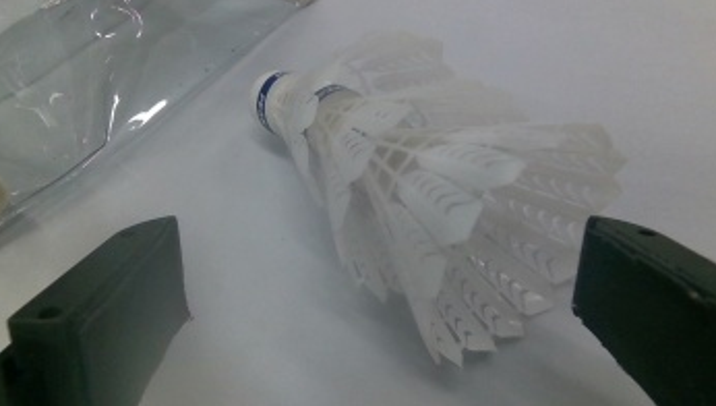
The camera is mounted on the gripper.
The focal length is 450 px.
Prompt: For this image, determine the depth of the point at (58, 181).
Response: 20.2cm.

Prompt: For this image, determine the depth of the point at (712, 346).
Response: 6.4cm.

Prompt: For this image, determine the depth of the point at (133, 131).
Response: 21.2cm.

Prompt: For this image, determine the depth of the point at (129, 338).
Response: 7.0cm.

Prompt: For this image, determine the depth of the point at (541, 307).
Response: 12.8cm.

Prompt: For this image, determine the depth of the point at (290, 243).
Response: 15.8cm.

